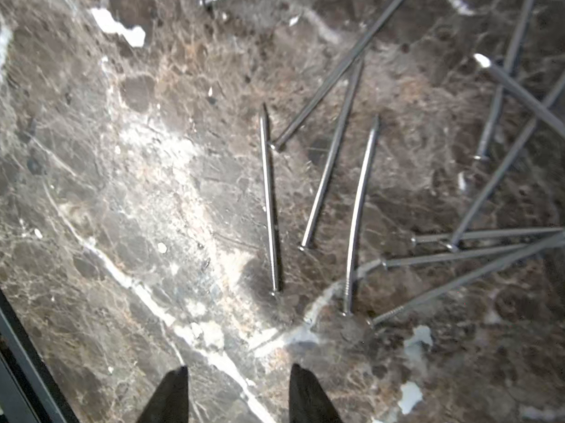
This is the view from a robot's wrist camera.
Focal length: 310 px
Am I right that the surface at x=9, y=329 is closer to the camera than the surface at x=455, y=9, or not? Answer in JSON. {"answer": false}
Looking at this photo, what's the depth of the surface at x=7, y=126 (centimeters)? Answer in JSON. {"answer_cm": 14.0}
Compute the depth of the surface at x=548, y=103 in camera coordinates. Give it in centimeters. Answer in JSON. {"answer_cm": 11.8}
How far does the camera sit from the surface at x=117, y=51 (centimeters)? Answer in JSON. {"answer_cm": 13.0}
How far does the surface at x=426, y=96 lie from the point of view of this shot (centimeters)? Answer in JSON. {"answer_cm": 12.3}
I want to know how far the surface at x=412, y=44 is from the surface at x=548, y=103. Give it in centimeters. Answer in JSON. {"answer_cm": 4.7}
